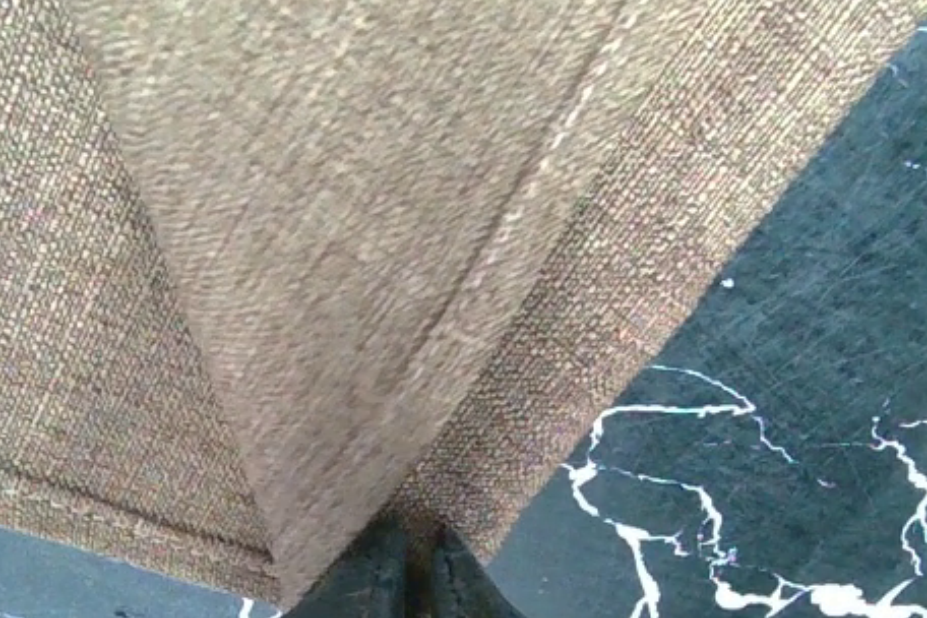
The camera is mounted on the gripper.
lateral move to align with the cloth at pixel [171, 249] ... left 32 mm
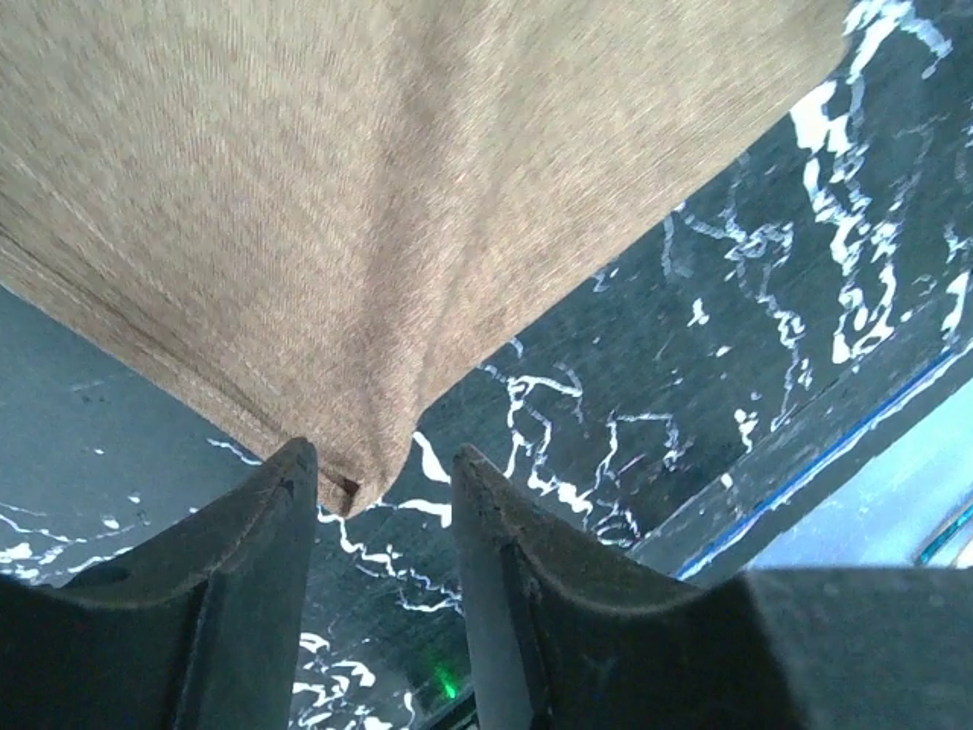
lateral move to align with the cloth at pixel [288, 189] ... left 26 mm
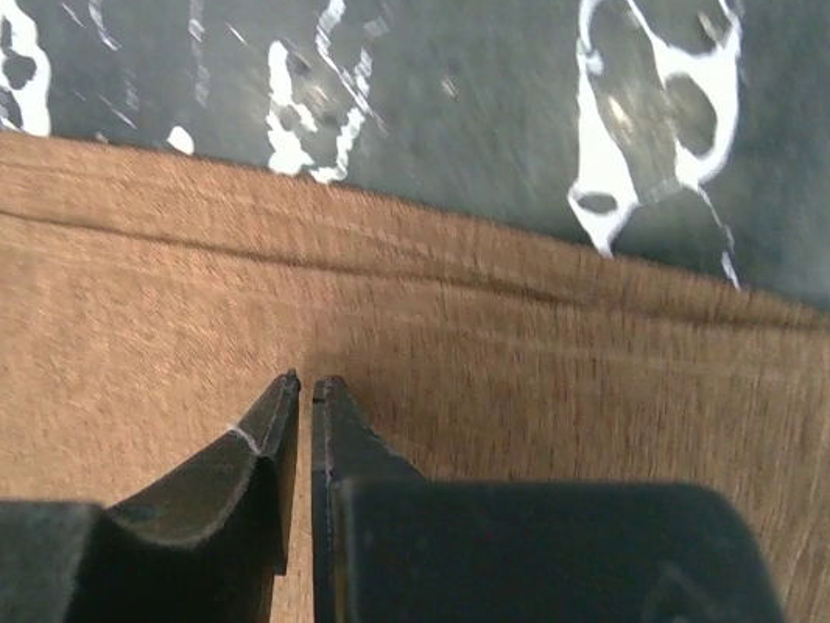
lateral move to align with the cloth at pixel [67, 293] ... left 70 mm
